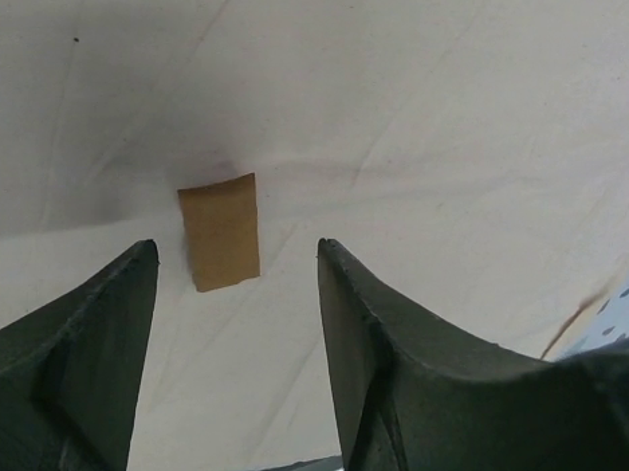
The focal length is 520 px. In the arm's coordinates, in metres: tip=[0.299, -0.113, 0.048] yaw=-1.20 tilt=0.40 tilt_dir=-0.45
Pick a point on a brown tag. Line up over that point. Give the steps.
Brown tag: at (220, 231)
Where the gripper would land: (216, 190)
Offset right in the picture ≈ 0.000 m
Offset up in the picture ≈ -0.018 m
Picture right, in the arm's axes = (cos(yaw), sin(yaw)) = (cos(-1.20), sin(-1.20)) = (0.362, -0.932)
Picture up, in the arm's axes = (-sin(yaw), cos(yaw)) = (0.932, 0.362)
Move = offset right · picture right + offset up · picture up = 0.000 · (0.362, -0.932) + (-0.018) · (0.932, 0.362) = (-0.017, -0.007) m
Target = tip + move = (0.299, -0.113) + (-0.017, -0.007) = (0.282, -0.120) m
Length of the move = √((-0.017)² + (-0.007)²) = 0.018 m
Lined up to begin with (within 0.02 m)? 0.018 < 0.02, so yes
